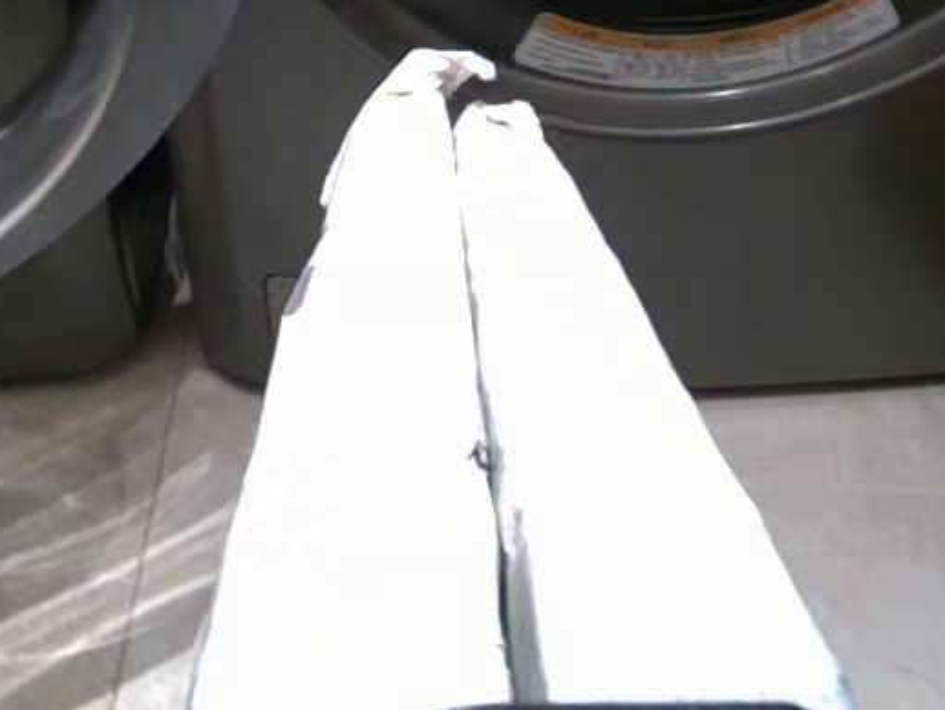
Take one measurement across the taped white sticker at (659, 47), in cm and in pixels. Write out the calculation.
Real size: about 24.4 cm
Endpoints: (516, 61), (900, 24)
Apparent size = sqrt((900 - 516)^2 + (61 - 24)^2) = 386 px
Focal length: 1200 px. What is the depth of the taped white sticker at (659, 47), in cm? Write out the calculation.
Depth = focal length * real size / apparent size = 1200 * 24.4 / 386 = 75.9 cm
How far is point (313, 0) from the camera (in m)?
0.714
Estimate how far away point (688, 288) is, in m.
0.871
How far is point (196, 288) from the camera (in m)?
0.927
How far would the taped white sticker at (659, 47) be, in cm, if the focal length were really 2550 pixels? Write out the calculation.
Depth = focal length * real size / apparent size = 2550 * 24.4 / 386 = 161.2 cm
